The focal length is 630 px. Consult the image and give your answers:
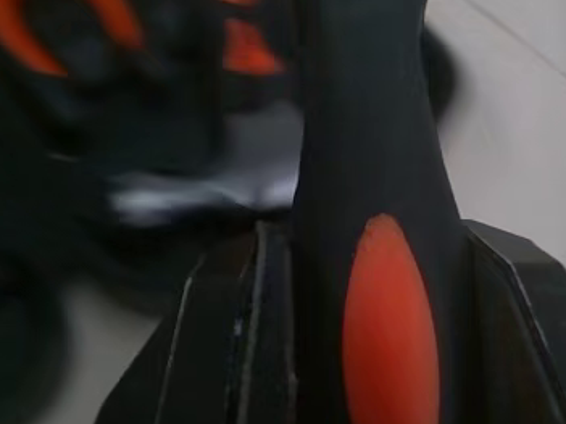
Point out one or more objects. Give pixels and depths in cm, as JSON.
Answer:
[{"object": "long black-and-orange screwdriver", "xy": [387, 366], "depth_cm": 7.2}]

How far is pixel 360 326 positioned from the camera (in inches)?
2.91

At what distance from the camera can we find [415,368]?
0.071m

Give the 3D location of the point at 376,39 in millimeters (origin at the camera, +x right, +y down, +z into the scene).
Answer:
(14, -25, 90)

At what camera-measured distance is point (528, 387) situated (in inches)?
2.47

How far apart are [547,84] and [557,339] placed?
21.8 cm

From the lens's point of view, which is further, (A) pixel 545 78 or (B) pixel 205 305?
(A) pixel 545 78

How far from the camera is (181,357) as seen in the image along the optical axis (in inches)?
2.55

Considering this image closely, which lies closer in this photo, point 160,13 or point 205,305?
point 205,305

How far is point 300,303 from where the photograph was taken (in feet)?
0.261

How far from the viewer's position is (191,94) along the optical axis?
0.208m

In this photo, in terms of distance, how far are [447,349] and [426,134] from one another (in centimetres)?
3.0

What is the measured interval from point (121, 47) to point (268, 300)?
0.542 ft

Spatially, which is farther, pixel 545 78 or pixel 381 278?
pixel 545 78

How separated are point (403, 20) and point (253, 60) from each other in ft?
0.409

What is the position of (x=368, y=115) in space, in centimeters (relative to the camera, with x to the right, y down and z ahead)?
(1.2, -1.3, 8.5)

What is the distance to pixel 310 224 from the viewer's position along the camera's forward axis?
0.083m

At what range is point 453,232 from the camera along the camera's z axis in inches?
3.21
